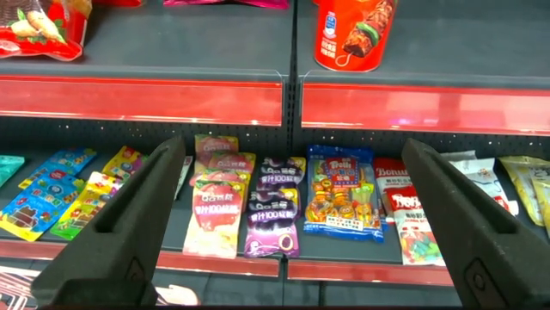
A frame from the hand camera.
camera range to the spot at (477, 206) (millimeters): 89
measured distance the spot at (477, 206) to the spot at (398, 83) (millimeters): 178
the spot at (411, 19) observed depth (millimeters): 328
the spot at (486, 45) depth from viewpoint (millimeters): 280
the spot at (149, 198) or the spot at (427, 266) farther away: spot at (427, 266)
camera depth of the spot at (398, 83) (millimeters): 241
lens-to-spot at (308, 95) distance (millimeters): 250
